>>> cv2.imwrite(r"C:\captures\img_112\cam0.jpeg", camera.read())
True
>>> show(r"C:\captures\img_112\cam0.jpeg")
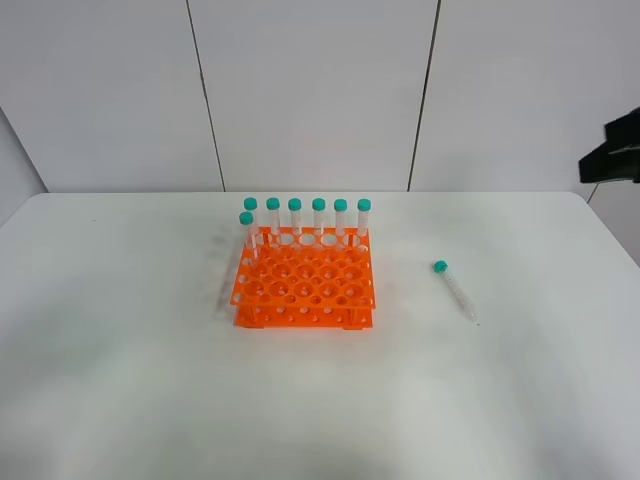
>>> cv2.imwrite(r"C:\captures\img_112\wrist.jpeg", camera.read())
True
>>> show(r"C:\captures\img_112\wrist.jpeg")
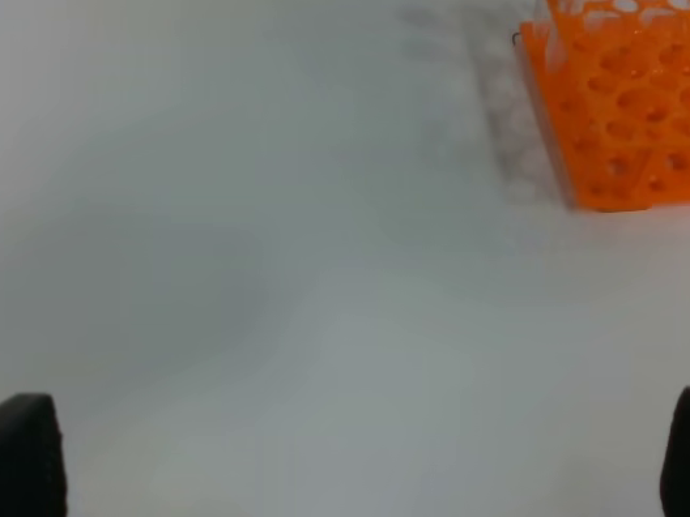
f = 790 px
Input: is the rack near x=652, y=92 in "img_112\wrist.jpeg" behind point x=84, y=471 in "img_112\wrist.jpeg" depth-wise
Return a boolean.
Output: true
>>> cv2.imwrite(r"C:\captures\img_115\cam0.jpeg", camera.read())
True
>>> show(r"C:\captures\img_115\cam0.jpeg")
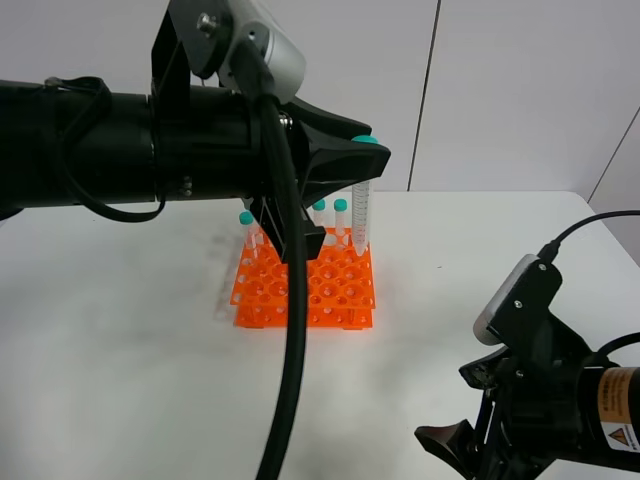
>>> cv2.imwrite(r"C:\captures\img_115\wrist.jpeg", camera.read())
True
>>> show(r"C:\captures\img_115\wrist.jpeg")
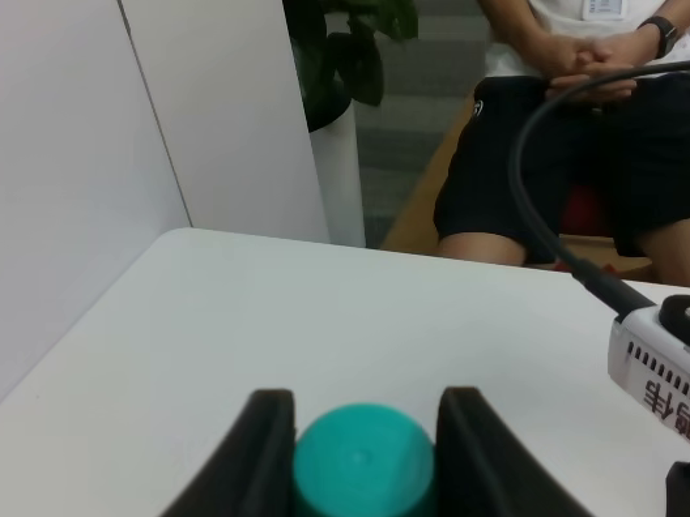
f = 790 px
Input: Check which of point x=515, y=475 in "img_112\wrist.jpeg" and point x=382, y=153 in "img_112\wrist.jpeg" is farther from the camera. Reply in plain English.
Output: Between point x=515, y=475 in "img_112\wrist.jpeg" and point x=382, y=153 in "img_112\wrist.jpeg", the one lying at greater depth is point x=382, y=153 in "img_112\wrist.jpeg".
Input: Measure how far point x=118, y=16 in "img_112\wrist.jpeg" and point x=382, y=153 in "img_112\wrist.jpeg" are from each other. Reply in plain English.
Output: A string stretched from point x=118, y=16 in "img_112\wrist.jpeg" to point x=382, y=153 in "img_112\wrist.jpeg" would measure 20.7 cm.
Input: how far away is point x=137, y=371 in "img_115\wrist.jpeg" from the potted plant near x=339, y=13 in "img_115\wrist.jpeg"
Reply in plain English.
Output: From the potted plant near x=339, y=13 in "img_115\wrist.jpeg" to point x=137, y=371 in "img_115\wrist.jpeg" it is 96.0 cm.
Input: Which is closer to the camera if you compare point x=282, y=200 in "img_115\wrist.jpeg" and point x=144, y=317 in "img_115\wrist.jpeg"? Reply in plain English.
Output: Between point x=282, y=200 in "img_115\wrist.jpeg" and point x=144, y=317 in "img_115\wrist.jpeg", the lens is nearest to point x=144, y=317 in "img_115\wrist.jpeg".
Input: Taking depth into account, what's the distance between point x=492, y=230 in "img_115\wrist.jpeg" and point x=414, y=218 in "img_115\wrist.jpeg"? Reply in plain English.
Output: distance from point x=492, y=230 in "img_115\wrist.jpeg" to point x=414, y=218 in "img_115\wrist.jpeg" is roughly 64.9 cm
